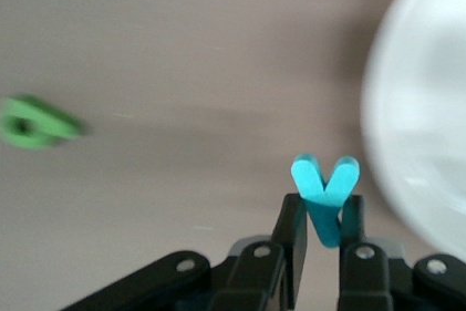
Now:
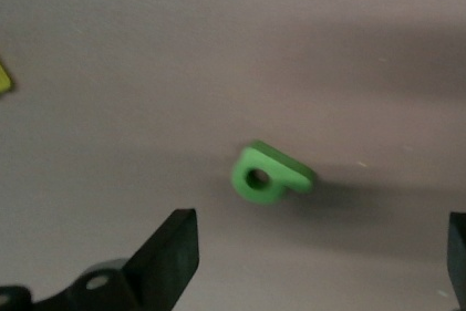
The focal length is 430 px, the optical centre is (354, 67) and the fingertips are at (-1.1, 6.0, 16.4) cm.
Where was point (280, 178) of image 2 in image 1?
[45, 127]
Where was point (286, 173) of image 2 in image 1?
[51, 123]
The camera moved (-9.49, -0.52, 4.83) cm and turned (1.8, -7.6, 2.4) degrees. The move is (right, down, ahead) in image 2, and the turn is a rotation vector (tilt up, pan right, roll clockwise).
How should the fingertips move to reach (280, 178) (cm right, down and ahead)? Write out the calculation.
Match in image 1: (45, 127)
Lens distortion: small
Without the rotation = (45, 127) rotated by (-1.8, 7.6, -2.4) degrees = (126, 146)
Shift in x = 126 - 280 = -154 px
Pixels from centre = 126 - 354 = -228 px
Depth = (focal length * move right - pixels from centre * move ahead) / shift = (430 * (-9.49) - (-228) * 4.83) / (-154) = (-4080.7 - (-1101.24)) / (-154) = -2979.46 / (-154) = 19.3 cm
Right of the camera = (x - centre x) * depth / focal length = (280 - 354) * 19.3 / 430 = -3.3 cm
Down from the camera = (y - centre y) * depth / focal length = (178 - 67) * 19.3 / 430 = 5.0 cm
From the fingertips = (right, down, depth) - fingertips = (-3.3, 5.0, 19.3) - (-1.1, 6.0, 16.4) = (-2.2, -1.0, 2.9) cm
Is that point where the fingertips would close? no
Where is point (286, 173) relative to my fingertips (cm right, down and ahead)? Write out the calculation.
Match in image 1: (51, 123)
Lens distortion: small
Without the rotation = (51, 123) rotated by (-1.8, 7.6, -2.4) degrees = (131, 143)
Shift in x = 131 - 286 = -155 px
Pixels from centre = 131 - 354 = -223 px
Depth = (focal length * move right - pixels from centre * move ahead) / shift = (430 * (-9.49) - (-223) * 4.83) / (-155) = (-4080.7 - (-1077.09)) / (-155) = -3003.61 / (-155) = 19.4 cm
Right of the camera = (x - centre x) * depth / focal length = (286 - 354) * 19.4 / 430 = -3.1 cm
Down from the camera = (y - centre y) * depth / focal length = (173 - 67) * 19.4 / 430 = 4.8 cm
From the fingertips = (right, down, depth) - fingertips = (-3.1, 4.8, 19.4) - (-1.1, 6.0, 16.4) = (-2.0, -1.2, 3.0) cm
Is that point where the fingertips would close? no
